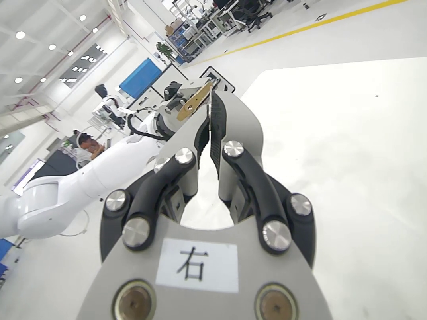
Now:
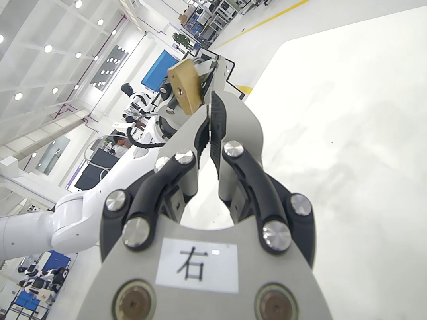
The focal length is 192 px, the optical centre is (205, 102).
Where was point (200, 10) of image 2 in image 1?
[186, 25]
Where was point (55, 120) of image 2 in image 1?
[12, 112]
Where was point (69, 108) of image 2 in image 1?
[30, 101]
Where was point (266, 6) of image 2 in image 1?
[250, 33]
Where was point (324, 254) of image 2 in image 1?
hidden
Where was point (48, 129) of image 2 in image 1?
[3, 121]
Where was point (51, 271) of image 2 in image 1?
out of view
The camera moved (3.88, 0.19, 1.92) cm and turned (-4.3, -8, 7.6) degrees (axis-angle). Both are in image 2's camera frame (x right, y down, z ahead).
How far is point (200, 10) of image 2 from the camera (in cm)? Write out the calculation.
Same point in image 1: (186, 25)
Lens distortion: small
Corrected for the turn = (186, 25) rotated by (4.3, 8, -7.6) degrees = (201, 10)
Shift in x = 201 − 200 = 1 px, too small to triangulate
Depth ≈ 547.0 cm
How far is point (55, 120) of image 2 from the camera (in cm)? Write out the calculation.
Same point in image 1: (12, 112)
Lens distortion: too large to triangulate
Depth ≈ 538.9 cm
